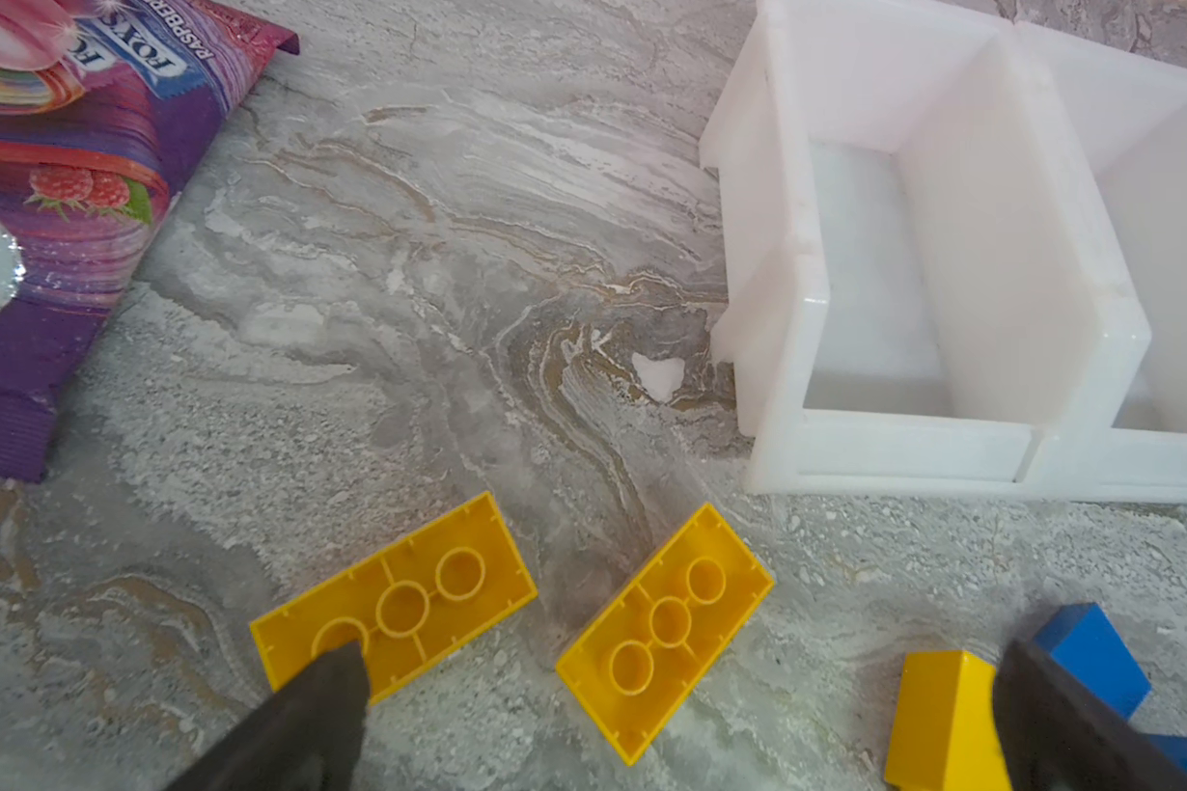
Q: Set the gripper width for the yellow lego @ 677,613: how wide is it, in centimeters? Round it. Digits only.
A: 3
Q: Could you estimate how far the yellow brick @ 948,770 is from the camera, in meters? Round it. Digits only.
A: 0.19
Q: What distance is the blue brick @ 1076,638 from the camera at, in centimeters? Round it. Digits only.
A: 24
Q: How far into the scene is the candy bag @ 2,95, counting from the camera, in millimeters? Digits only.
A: 191
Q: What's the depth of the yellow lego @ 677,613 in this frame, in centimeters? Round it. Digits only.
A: 20
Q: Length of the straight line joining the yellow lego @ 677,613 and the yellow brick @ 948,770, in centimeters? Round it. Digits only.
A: 9
